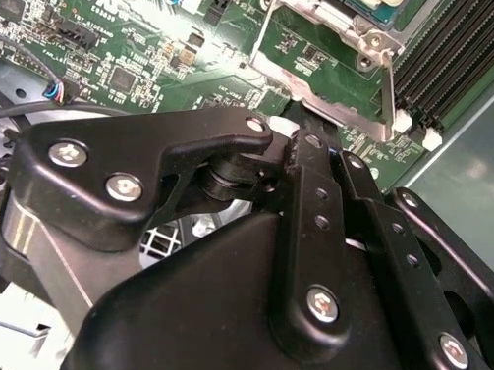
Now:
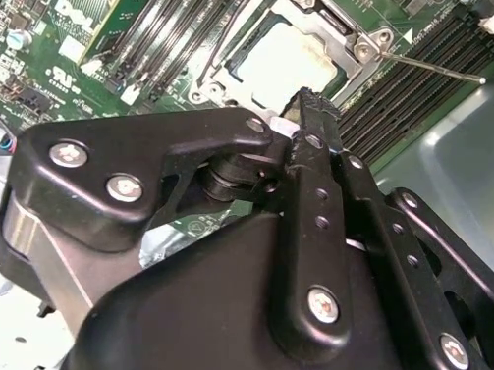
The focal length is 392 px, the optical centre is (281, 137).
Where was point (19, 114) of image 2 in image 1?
[61, 58]
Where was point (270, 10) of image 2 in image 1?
out of view
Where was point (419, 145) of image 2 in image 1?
out of view
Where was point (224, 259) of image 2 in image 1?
on the gripper
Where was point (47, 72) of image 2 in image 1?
out of view
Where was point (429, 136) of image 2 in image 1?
out of view
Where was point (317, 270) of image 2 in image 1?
on the gripper
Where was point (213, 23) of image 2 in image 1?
out of view
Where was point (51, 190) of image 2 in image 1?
on the gripper
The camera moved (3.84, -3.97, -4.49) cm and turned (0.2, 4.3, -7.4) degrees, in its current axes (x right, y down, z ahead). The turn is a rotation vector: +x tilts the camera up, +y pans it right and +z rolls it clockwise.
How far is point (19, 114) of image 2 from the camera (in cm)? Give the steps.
Match in image 1: (61, 58)
Lens distortion: small
With the camera's turn undone = (61, 58) rotated by (-0.2, -4.3, 7.4) degrees = (34, 25)
Disparity in y = 25 − 114 = -89 px
Pixels from centre = 25 − 137 = -112 px
Depth = (focal length × move down − pixels from centre × move ahead) ÷ disparity = (392 × (-3.97) − (-112) × (-4.49)) ÷ (-89) = (-1556.24 − 502.88) ÷ (-89) = -2059.12 ÷ (-89) = 23.1 cm
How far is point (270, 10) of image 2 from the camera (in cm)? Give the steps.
Match in image 1: out of view, so can't triangulate
Depth ≈ 19.5 cm
